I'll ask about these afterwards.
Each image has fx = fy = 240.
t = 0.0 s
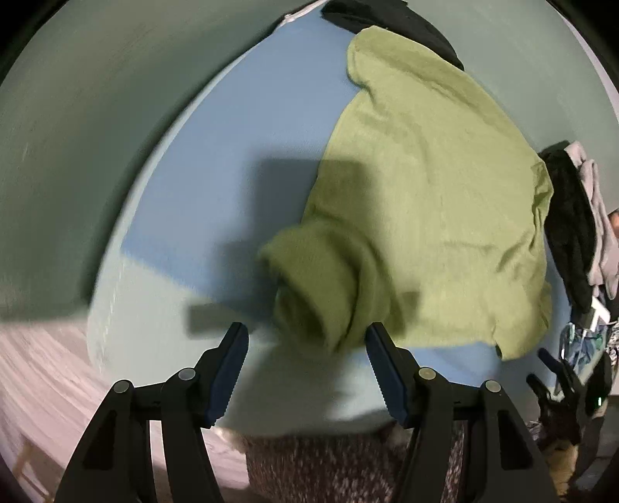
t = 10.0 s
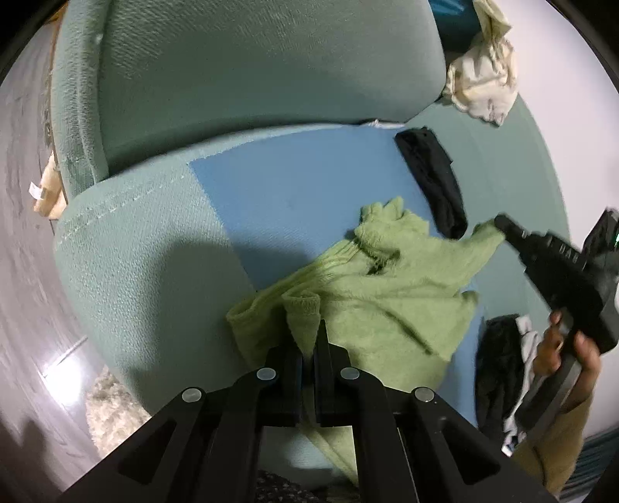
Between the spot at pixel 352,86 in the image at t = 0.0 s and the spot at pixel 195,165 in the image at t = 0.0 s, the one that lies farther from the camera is the spot at pixel 352,86 in the image at t = 0.0 s.
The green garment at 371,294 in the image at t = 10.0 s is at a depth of 16.1 cm.
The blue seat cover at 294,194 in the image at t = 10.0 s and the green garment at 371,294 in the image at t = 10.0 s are 9.2 cm apart.
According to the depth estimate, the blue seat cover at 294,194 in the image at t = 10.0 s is 17.4 cm from the camera.
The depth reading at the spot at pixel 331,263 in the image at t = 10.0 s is 16.7 cm.
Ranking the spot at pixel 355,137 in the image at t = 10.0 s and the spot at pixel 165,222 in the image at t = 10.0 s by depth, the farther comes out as the spot at pixel 355,137 in the image at t = 10.0 s.
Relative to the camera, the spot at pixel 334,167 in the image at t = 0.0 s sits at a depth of 18.4 cm.
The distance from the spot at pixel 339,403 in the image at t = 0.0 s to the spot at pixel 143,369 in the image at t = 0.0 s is 15.2 cm.
